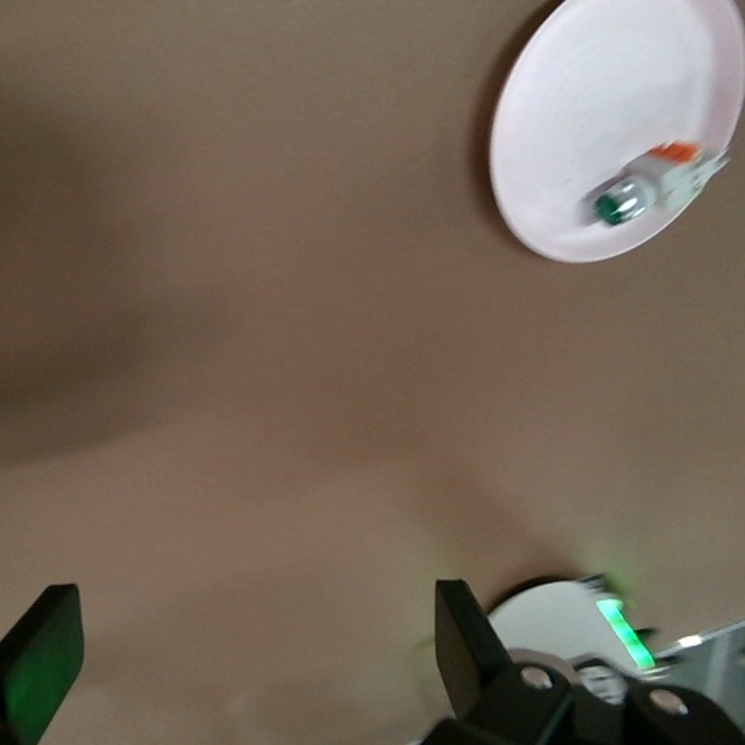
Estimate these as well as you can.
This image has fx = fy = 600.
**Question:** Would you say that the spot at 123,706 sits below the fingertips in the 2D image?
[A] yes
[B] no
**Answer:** A

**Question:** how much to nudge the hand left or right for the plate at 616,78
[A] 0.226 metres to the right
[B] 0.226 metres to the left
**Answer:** A

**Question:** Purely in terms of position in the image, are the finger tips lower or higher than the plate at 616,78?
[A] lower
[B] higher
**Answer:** A

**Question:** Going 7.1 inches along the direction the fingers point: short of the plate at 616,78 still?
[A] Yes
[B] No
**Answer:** A

